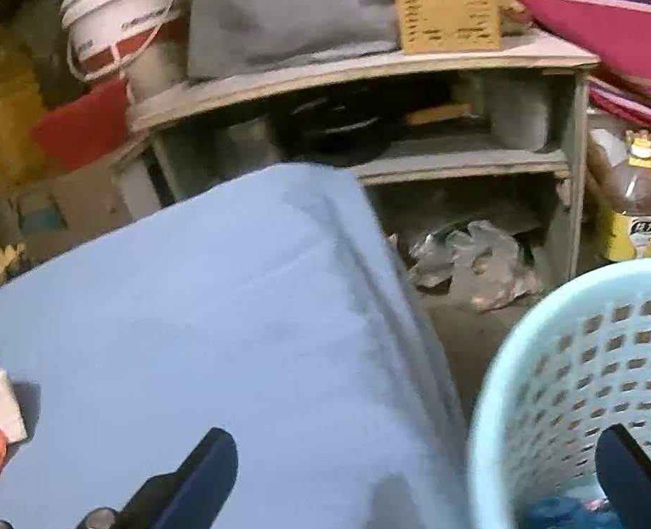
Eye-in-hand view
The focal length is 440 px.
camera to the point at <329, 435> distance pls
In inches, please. 7.7 inches, roughly.
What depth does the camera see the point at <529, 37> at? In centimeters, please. The depth is 66.3 centimeters.
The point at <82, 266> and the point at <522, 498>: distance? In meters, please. They're about 0.465 meters apart.
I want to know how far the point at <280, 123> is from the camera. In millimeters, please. Approximately 832 millimeters.
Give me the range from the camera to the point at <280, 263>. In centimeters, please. Around 32.6 centimeters.
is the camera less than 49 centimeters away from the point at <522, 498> Yes.
